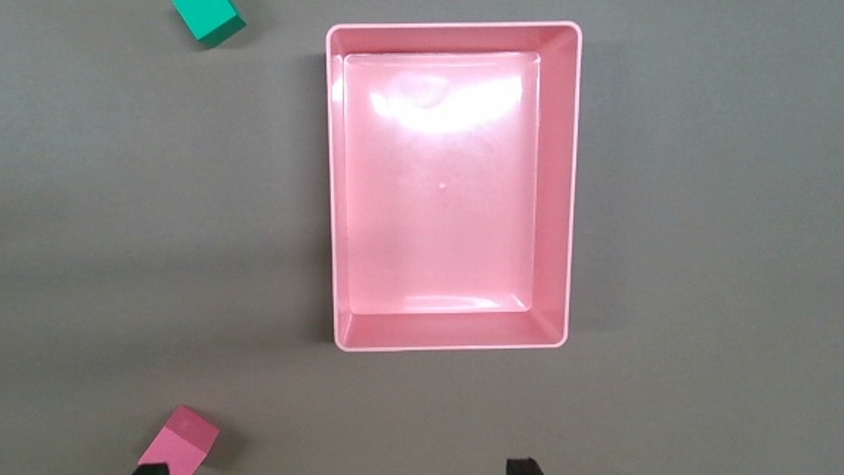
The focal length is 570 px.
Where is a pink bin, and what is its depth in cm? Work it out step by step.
Location: (560, 186)
Edge pixels: (453, 25), (458, 348)
Apparent span = √((458 - 453)² + (348 - 25)²) = 323 px
Physical span ≈ 32.6 cm
Depth = focal length · physical span / apparent span = 570 · 32.6 / 323 = 57.5 cm
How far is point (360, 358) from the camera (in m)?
0.696
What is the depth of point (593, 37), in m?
0.623
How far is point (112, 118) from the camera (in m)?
0.638
